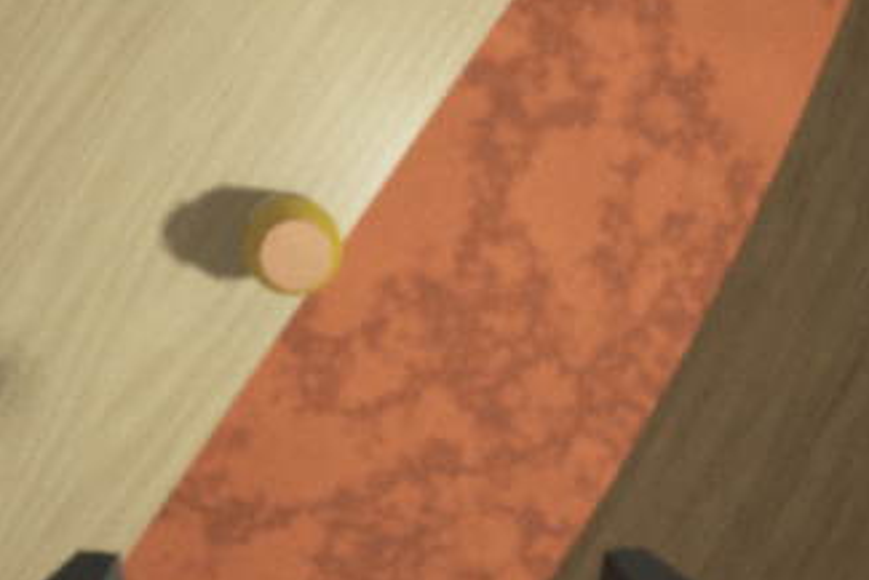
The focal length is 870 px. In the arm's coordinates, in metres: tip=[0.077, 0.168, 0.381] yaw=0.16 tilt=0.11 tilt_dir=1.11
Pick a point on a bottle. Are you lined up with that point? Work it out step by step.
Bottle: pixel (292, 244)
Spot straight below the gripper: (289, 291)
Gap right in the image: about -0.004 m
Gap up in the image: about 0.038 m
Image right, in the arm's axes = (cos(yaw), sin(yaw)) = (cos(0.16), sin(0.16)) = (0.987, 0.159)
Image up, in the arm's axes = (-sin(yaw), cos(yaw)) = (-0.159, 0.987)
Move = gap right * image right + gap up * image up = -0.004 * (0.987, 0.159) + 0.038 * (-0.159, 0.987) = (-0.010, 0.037) m
Goal = tip + move = (0.077, 0.168) + (-0.010, 0.037) = (0.067, 0.205) m
Distance to move = sqrt((-0.010)^2 + 0.037^2) = 0.038 m
Lined up (within 0.02 m)? 0.038 >= 0.02, so no
